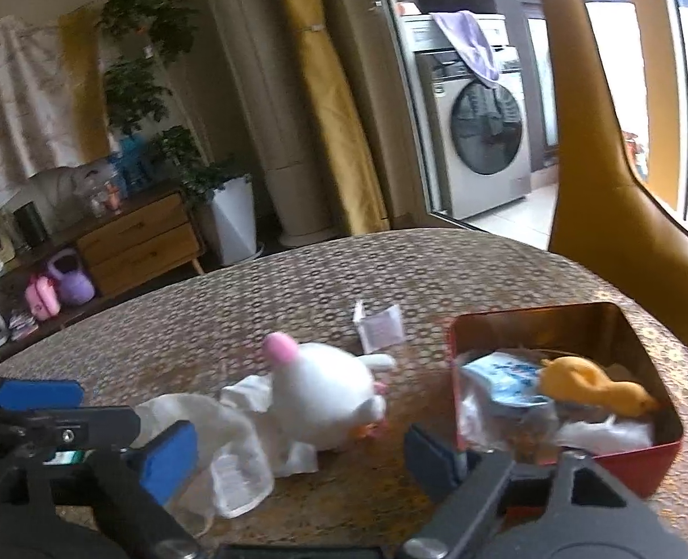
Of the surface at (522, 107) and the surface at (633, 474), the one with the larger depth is the surface at (522, 107).
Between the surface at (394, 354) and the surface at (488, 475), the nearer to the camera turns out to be the surface at (488, 475).
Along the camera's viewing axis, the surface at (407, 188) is 170.7 centimeters out.
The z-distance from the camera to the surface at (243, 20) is 142.5 centimeters.
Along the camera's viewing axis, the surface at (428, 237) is 67.7 centimeters out.
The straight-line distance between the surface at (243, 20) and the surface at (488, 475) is 177.4 centimeters.
